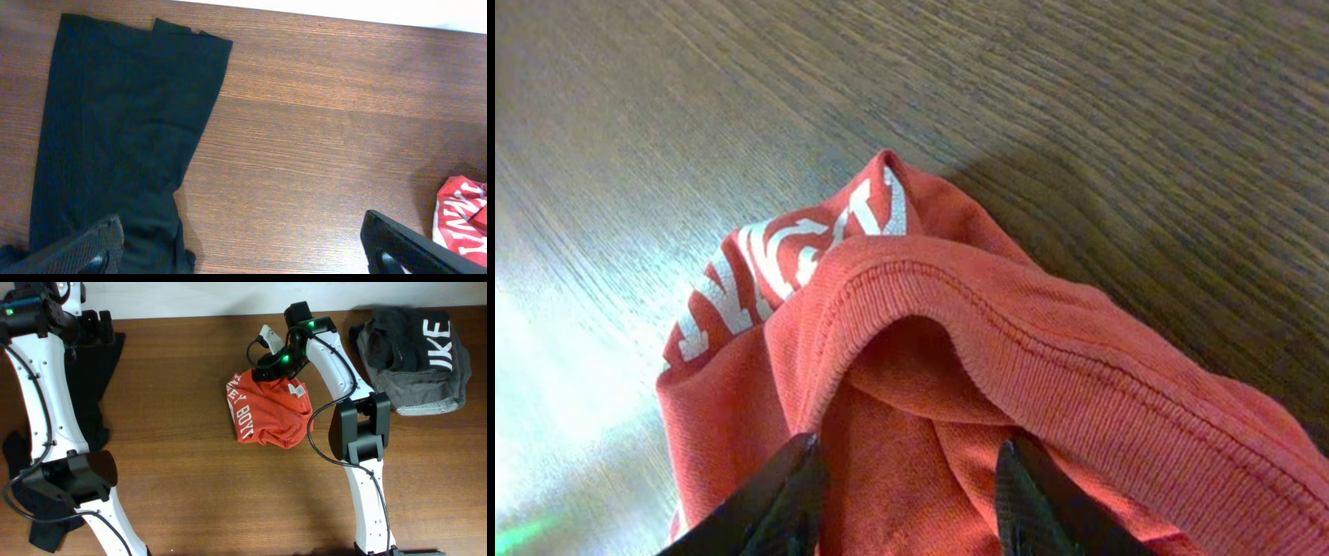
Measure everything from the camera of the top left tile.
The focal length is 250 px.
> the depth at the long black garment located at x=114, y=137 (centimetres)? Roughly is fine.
36 cm
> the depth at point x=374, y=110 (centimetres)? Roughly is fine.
38 cm
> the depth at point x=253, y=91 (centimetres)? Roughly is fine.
38 cm
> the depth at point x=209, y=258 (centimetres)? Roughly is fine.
35 cm
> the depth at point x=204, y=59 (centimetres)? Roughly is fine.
38 cm
